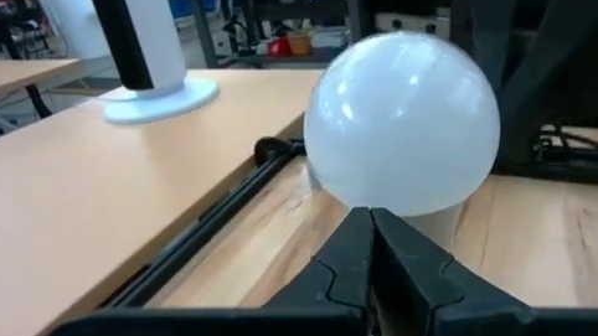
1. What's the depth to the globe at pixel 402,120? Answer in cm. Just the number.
10
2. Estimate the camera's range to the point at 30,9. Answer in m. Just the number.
2.19
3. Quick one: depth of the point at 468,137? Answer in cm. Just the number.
11
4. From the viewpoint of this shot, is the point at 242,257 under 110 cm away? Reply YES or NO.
YES
